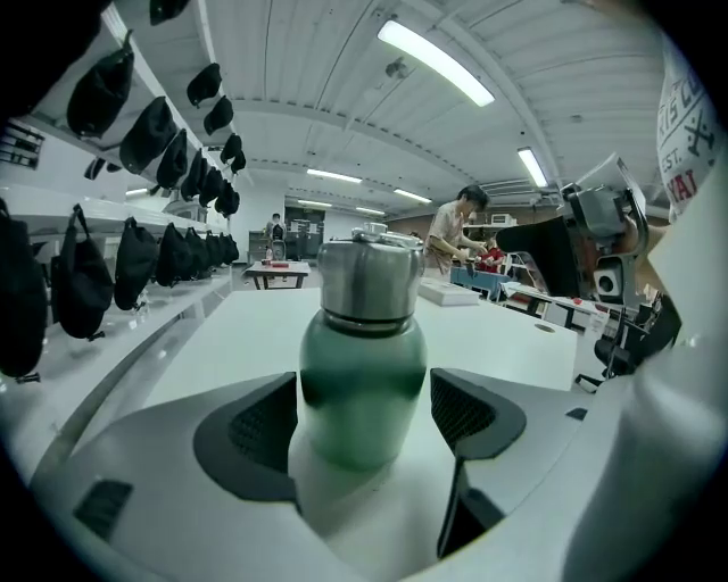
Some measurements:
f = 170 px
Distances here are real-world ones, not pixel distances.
From the spot at 295,218 to the spot at 236,372 it is five hundred thirty-two centimetres.
From the look of it, the spot at 393,440 is seven centimetres from the camera.
The bottle at 364,376 and the spot at 297,283 are one hundred ninety-seven centimetres apart.
The distance between the lens and the spot at 295,218 is four hundred sixty-two centimetres.
Of the spot at 281,274 and the bottle at 364,376, the one sitting further away is the spot at 281,274.
Between the spot at 236,372 and the spot at 313,425, the one closer to the camera is the spot at 313,425.
Relative to the camera, the spot at 297,283 sits at a depth of one hundred eighty-seven centimetres.
